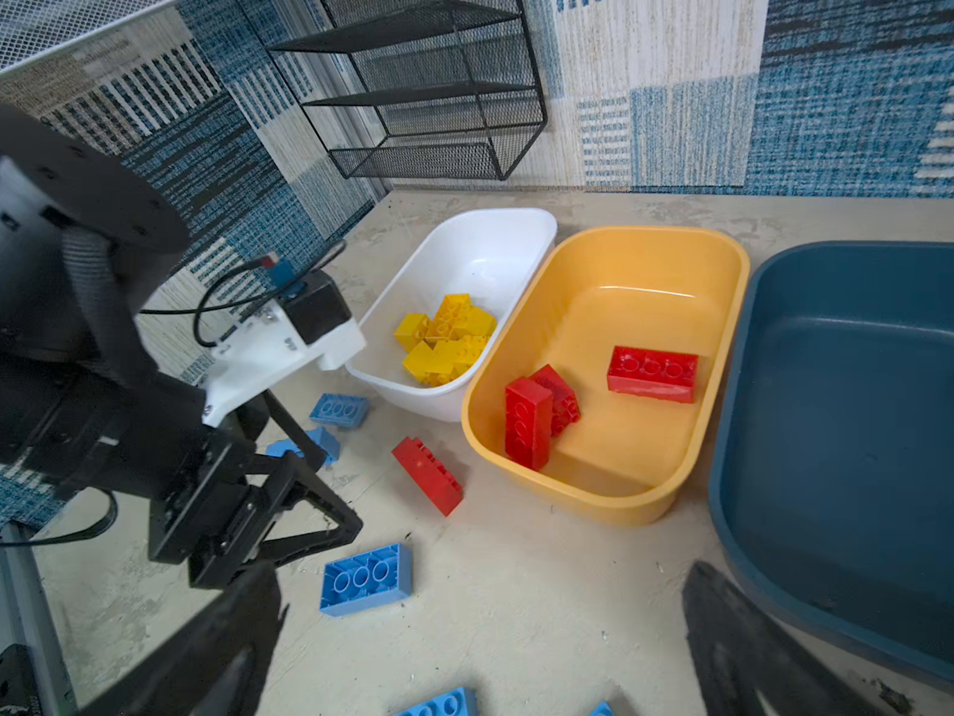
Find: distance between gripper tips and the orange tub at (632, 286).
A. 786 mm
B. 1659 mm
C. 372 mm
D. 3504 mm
C.

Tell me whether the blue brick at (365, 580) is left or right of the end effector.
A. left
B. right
A.

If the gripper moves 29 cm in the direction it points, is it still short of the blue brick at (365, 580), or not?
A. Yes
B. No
B.

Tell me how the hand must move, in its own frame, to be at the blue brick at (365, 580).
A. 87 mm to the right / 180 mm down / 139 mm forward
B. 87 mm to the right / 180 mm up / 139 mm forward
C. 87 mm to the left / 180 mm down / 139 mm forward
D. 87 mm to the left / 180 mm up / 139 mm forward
C.

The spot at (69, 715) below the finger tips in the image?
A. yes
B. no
A.

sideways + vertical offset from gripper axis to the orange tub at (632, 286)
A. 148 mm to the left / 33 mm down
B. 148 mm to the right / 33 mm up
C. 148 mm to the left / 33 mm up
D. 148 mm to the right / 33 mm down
D.

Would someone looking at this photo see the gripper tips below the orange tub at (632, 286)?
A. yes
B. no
A.

